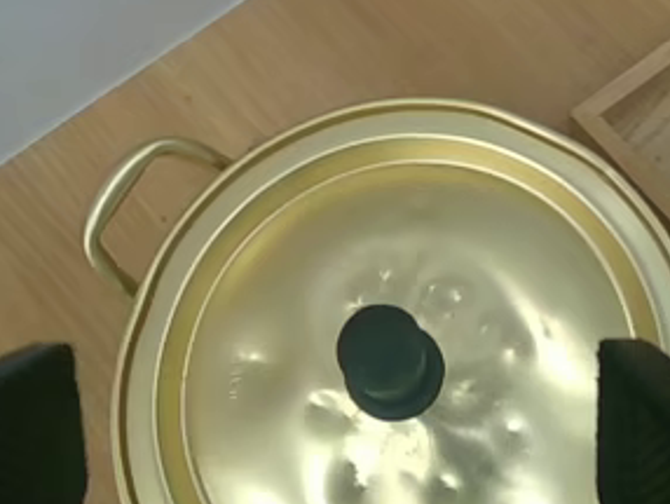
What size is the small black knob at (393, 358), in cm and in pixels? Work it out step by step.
Actual span ~ 2.4 cm
Edges: (354, 398), (420, 331)
Span in pixels = sqrt((420 - 354)**2 + (398 - 331)**2) = 94 px
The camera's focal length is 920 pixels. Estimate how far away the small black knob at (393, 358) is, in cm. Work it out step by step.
Distance from the camera = focal length * actual span / span in pixels = 920 * 2.4 / 94 = 23.5 cm
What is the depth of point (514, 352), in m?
0.25
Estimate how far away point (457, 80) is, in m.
0.38
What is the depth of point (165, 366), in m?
0.27
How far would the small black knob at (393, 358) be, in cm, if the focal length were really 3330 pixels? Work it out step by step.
Distance from the camera = focal length * actual span / span in pixels = 3330 * 2.4 / 94 = 85.0 cm
